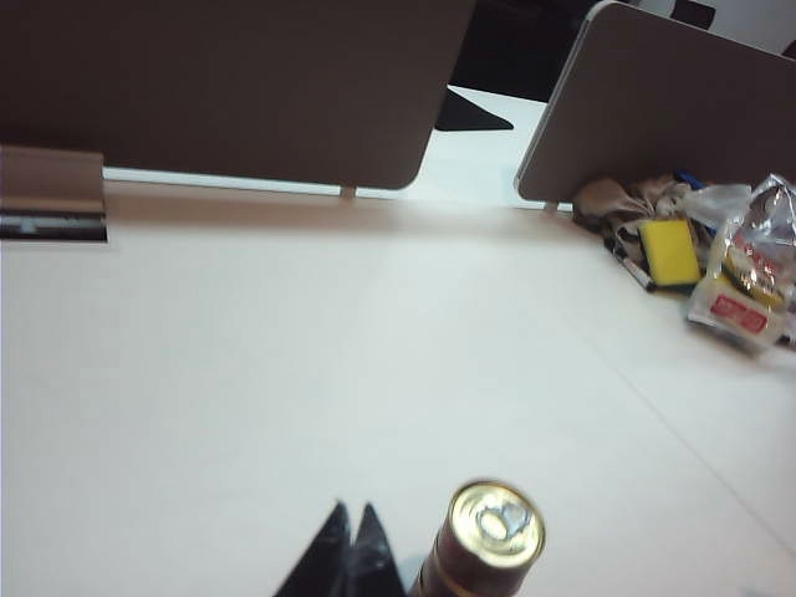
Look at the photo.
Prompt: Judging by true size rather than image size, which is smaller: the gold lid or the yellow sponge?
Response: gold lid

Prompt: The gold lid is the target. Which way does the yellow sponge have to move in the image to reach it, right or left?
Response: left

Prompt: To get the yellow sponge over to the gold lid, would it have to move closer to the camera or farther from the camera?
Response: closer

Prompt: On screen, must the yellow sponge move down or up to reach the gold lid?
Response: down

